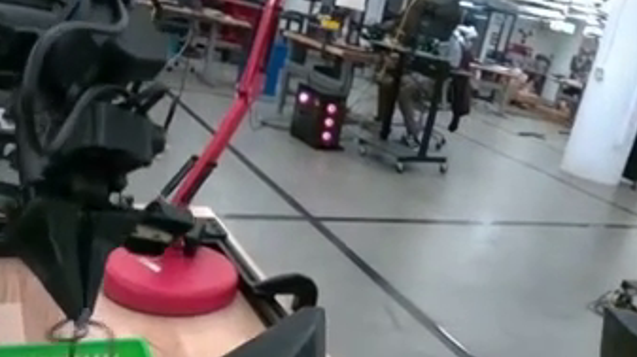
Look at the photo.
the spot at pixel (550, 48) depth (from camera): 5.84 m
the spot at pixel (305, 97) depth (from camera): 5.59 m
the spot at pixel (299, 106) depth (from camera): 5.65 m
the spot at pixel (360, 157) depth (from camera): 5.44 m
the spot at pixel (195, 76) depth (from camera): 6.32 m
